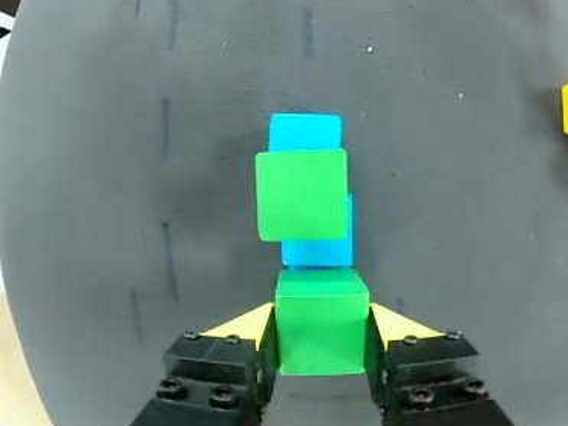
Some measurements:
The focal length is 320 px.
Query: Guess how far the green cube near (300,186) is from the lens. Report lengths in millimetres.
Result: 104 mm
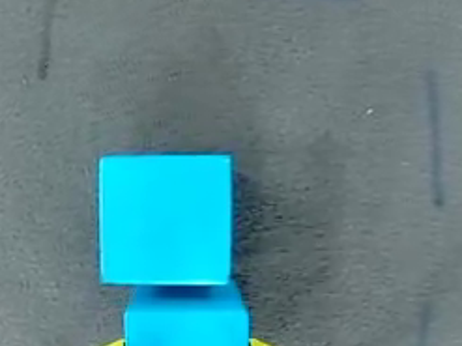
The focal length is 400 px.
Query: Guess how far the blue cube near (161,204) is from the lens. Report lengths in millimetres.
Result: 87 mm
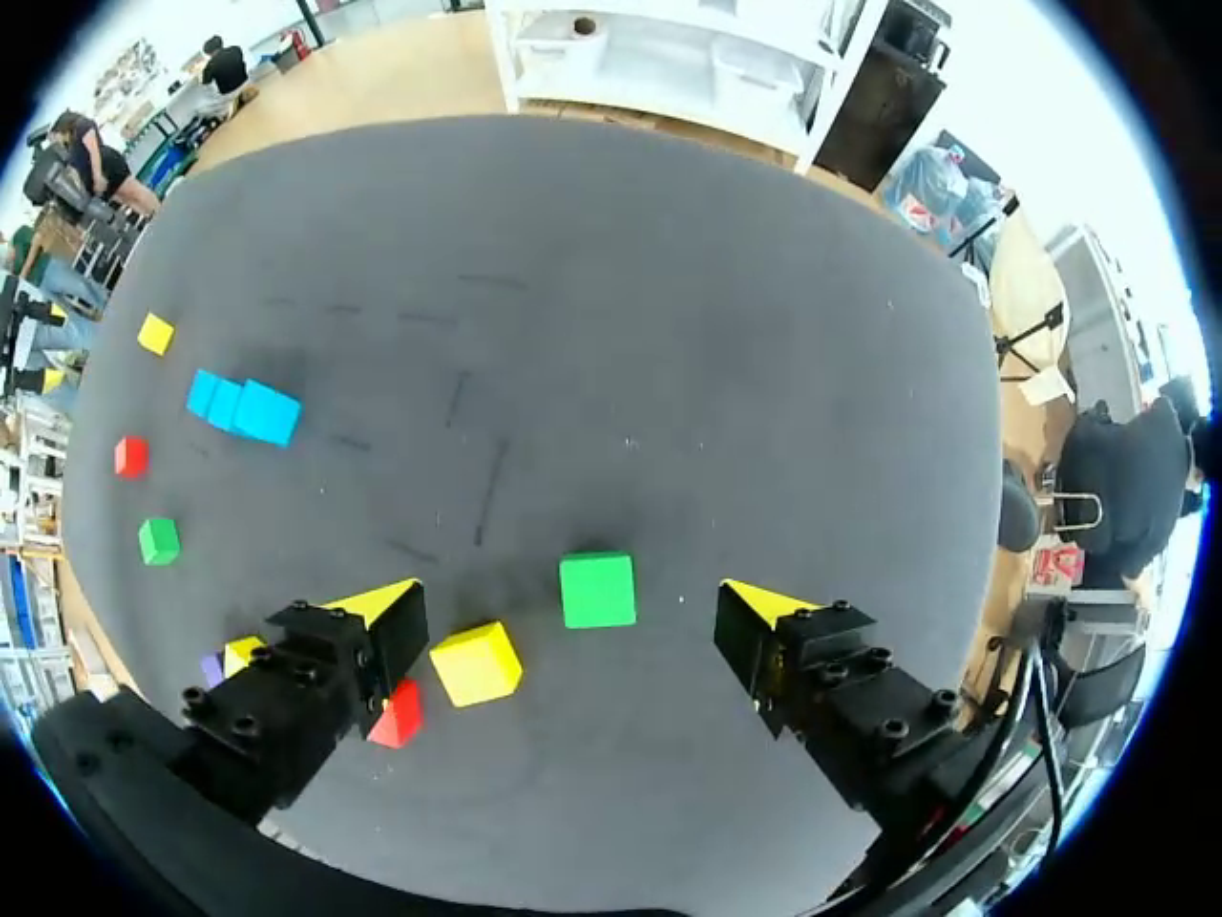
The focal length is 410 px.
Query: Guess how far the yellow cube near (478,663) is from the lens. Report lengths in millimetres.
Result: 155 mm
